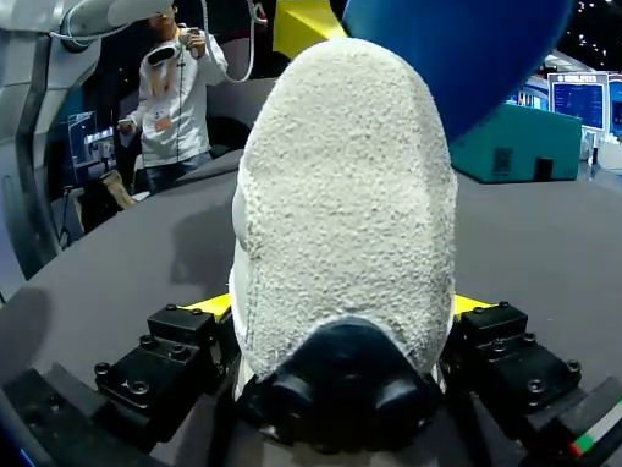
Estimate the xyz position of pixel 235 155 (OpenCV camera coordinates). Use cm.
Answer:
(-25.2, -24.6, 79.6)

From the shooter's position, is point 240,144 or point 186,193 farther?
point 240,144

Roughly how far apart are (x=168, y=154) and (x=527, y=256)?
1.31 m

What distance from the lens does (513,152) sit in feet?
1.06

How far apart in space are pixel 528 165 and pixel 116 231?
0.67 meters

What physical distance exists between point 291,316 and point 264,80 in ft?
8.79

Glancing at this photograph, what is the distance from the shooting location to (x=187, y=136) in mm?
1079

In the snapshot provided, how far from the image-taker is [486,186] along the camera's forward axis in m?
0.34

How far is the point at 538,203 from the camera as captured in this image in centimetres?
25.8

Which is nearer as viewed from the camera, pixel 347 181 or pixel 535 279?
pixel 347 181

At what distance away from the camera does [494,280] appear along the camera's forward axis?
0.498ft

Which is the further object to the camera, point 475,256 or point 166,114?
point 166,114

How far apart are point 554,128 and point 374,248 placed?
53.1cm

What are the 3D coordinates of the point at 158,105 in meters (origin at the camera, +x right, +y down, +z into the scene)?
(-0.753, -0.573, 0.975)

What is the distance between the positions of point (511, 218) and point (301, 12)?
0.977ft

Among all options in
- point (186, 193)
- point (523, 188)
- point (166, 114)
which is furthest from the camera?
point (166, 114)

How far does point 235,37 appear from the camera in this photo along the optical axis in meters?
2.10

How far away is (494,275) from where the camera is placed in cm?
15.7

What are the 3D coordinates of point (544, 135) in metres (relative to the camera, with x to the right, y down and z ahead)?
(0.420, -0.164, 0.300)

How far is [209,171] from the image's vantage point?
0.59 meters

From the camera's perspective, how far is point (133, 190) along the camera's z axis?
6.305 ft

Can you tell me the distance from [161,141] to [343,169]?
1279 mm

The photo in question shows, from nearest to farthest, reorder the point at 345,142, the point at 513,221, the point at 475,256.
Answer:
1. the point at 345,142
2. the point at 475,256
3. the point at 513,221
